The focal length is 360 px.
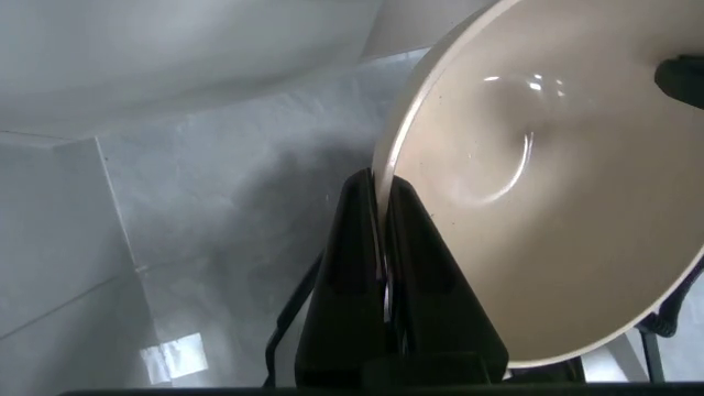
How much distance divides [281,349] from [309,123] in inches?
14.00

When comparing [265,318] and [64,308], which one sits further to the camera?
[265,318]

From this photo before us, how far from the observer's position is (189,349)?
2.145 feet

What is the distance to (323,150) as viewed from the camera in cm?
61.9

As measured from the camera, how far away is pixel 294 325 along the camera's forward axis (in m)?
0.444

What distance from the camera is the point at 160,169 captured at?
590 mm

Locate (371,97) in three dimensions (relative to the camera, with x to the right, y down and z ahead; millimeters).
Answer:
(37, -182, 615)

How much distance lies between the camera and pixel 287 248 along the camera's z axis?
63.7cm

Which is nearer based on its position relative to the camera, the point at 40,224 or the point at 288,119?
the point at 40,224

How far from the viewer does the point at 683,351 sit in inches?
29.02

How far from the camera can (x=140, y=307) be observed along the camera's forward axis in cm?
61.7

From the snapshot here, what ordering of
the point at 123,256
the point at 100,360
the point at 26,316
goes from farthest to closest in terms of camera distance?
the point at 123,256, the point at 100,360, the point at 26,316

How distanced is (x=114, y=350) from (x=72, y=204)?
0.226 metres

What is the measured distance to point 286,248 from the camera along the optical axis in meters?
0.636

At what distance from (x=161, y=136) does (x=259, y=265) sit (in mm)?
267

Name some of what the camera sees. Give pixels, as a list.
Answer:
- bowl (550,187)

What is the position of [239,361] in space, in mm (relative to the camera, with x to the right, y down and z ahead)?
(-202, 288, 657)

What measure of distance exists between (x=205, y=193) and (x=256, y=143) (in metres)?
0.120
